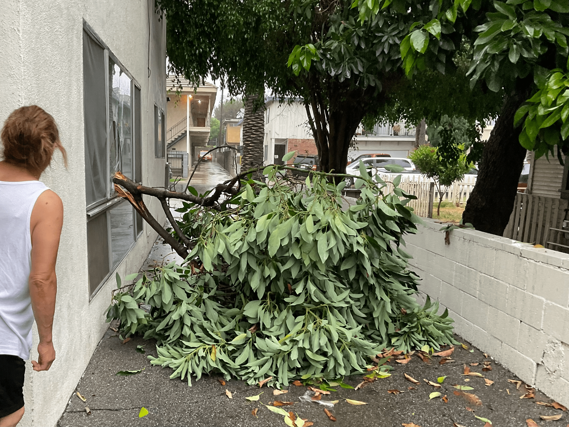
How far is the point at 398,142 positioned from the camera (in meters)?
45.4

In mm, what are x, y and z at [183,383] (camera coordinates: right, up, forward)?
(-755, -1276, 3496)

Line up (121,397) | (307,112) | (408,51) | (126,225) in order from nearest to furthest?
(121,397) → (408,51) → (126,225) → (307,112)

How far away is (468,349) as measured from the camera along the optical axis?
4329 mm

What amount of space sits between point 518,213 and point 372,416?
8.34 metres

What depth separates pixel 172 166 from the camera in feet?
102

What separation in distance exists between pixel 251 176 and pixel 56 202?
3.32 metres

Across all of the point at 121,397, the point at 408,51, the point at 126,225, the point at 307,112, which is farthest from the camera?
the point at 307,112

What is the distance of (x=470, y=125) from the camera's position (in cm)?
1078

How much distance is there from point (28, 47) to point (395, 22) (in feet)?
12.0

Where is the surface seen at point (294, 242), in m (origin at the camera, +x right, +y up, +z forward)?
(0.08, -0.24, 3.78)

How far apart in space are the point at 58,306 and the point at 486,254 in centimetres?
349

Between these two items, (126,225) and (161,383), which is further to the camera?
(126,225)

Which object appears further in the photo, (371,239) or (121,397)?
(371,239)

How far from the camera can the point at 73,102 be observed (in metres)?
3.25

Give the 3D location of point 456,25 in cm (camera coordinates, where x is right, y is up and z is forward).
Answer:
(150, 164, 407)

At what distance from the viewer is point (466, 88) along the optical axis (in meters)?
9.27

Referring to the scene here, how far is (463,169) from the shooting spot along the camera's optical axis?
1611 cm

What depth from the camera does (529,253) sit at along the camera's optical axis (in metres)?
3.68

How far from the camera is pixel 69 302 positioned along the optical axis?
312 centimetres

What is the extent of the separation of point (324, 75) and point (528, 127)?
615cm

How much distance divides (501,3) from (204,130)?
3430 centimetres

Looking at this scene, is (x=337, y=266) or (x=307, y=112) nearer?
(x=337, y=266)
